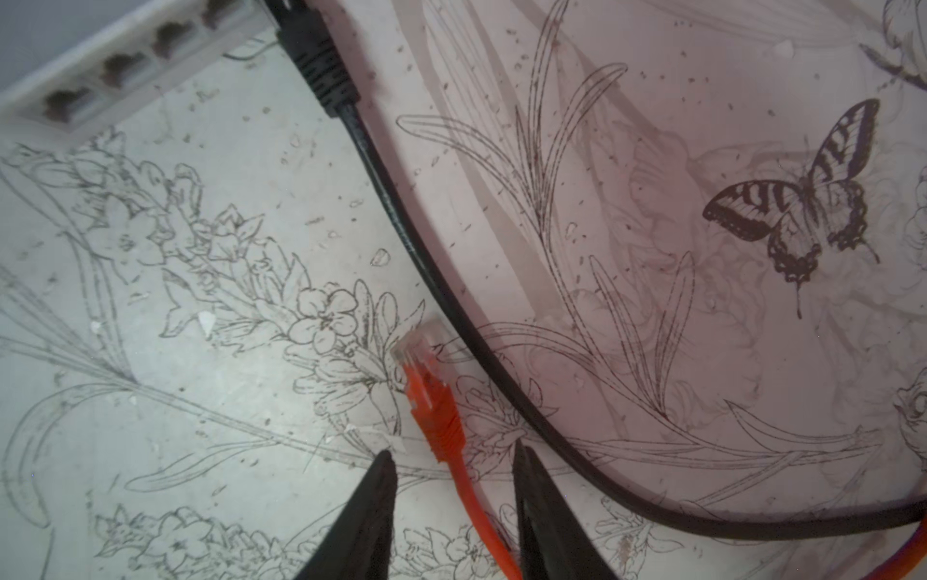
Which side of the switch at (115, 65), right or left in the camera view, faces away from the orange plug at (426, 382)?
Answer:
left
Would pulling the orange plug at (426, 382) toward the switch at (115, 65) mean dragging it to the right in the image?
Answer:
no
